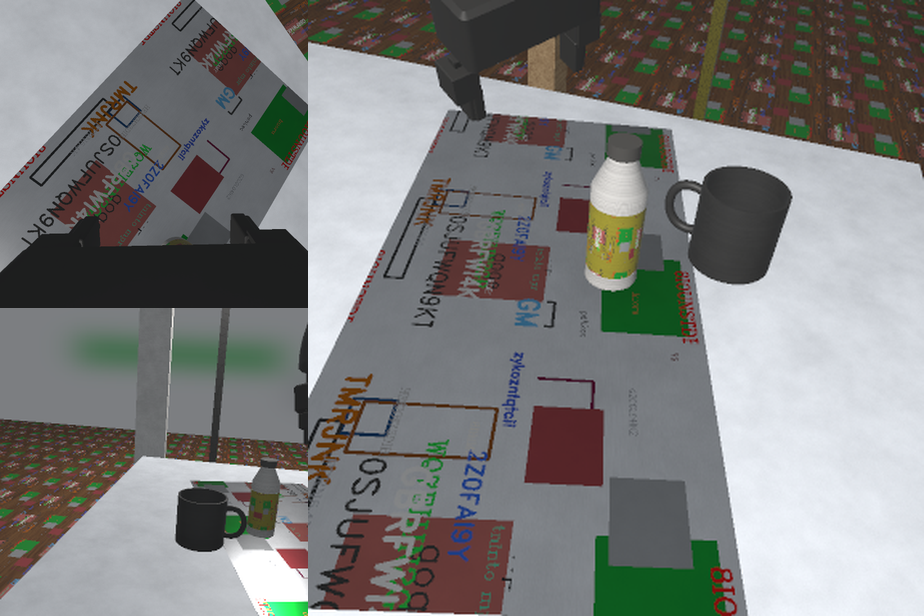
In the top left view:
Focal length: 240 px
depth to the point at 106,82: 34.8 cm
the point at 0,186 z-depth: 30.8 cm
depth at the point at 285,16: 119.6 cm
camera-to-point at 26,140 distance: 32.0 cm
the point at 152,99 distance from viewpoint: 35.8 cm
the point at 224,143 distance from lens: 37.1 cm
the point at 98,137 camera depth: 33.7 cm
